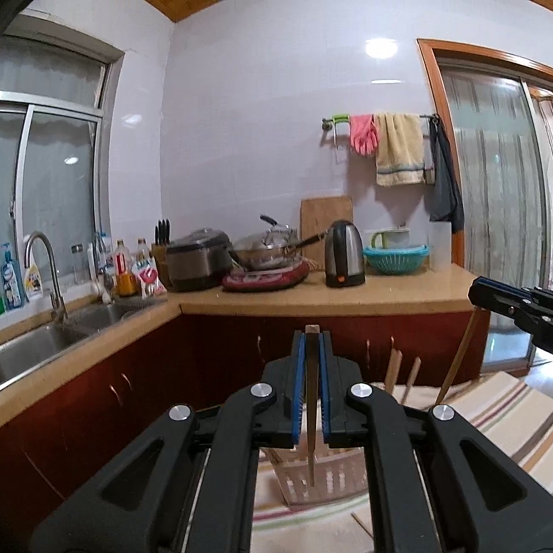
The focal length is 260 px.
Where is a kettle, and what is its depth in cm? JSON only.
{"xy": [344, 260], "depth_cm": 89.5}
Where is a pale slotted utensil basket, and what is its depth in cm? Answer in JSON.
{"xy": [339, 469], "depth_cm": 28.6}
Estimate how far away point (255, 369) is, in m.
0.894
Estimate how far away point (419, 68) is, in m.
1.000
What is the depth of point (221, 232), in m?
1.163
